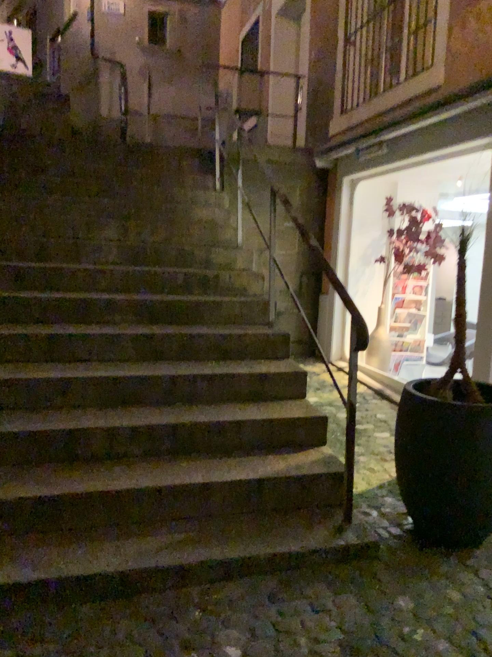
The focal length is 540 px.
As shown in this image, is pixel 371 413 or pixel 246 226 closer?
pixel 371 413

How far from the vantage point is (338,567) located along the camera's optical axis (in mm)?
2178

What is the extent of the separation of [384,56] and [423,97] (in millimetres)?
1089

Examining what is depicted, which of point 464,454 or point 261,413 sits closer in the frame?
point 464,454

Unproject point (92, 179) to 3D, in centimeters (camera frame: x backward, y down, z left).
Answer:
(-482, -125, 135)

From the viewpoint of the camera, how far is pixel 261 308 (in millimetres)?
3668

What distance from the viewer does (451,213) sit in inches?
93.8

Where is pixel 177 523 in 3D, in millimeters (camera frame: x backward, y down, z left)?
(-2275, 846, 286)

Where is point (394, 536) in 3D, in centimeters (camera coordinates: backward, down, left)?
(-237, 94, -65)

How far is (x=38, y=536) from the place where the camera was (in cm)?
213

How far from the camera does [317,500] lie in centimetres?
251

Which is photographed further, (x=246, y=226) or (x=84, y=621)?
(x=246, y=226)

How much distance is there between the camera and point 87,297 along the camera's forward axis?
3439mm

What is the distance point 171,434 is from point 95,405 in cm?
42

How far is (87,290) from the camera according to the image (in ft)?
11.5

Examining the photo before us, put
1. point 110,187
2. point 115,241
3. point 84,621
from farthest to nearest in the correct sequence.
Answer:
point 110,187 → point 115,241 → point 84,621

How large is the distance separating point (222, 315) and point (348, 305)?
1397mm

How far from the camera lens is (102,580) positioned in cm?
203

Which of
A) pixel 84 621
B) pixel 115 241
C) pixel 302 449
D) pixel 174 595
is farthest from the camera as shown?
pixel 115 241

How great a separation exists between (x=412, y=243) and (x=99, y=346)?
278 cm

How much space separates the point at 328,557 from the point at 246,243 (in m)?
2.51

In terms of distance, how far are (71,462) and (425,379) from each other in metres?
1.66

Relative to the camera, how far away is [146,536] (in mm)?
2186
